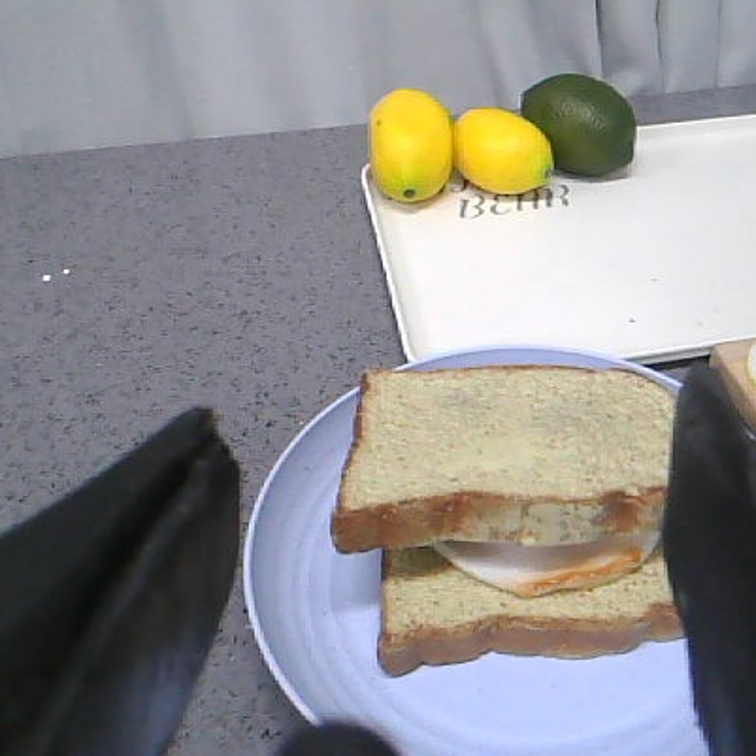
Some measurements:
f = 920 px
Q1. For the green fruit at <589, 121> and the sandwich, whose distance to the camera is larger?
A1. The green fruit.

Q2. For the round pale blue plate and the white tray at <664, 259>, whose distance to the camera is larger?
A2. The white tray.

Q3. Tell me if the lemon at <408, 121> would slide into a 3 inches opening without touching the sides.
A3. Yes.

Q4. Please estimate the real-world length of the lemon at <408, 121>, taking its longest visible dimension. Measure in inches.
A4. 3.1 inches.

Q5. 6 inches wide hole, the green fruit at <589, 121> pass or not
A5. Yes.

